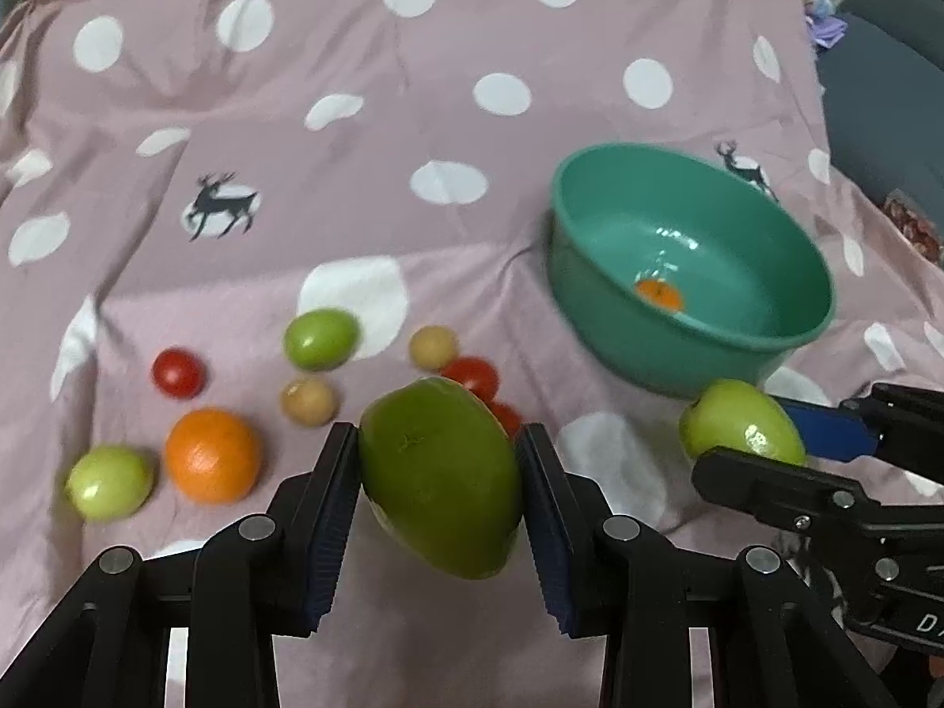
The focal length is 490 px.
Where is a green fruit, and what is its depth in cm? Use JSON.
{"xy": [437, 456], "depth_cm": 9.9}
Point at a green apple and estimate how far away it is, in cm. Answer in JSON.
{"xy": [111, 481], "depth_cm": 18.0}
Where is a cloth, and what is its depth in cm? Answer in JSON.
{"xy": [384, 103], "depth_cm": 50.5}
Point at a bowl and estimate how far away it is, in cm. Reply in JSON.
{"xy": [639, 213], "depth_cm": 37.0}
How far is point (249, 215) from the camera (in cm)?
36.9
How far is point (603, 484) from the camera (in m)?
0.21
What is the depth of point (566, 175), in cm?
31.0
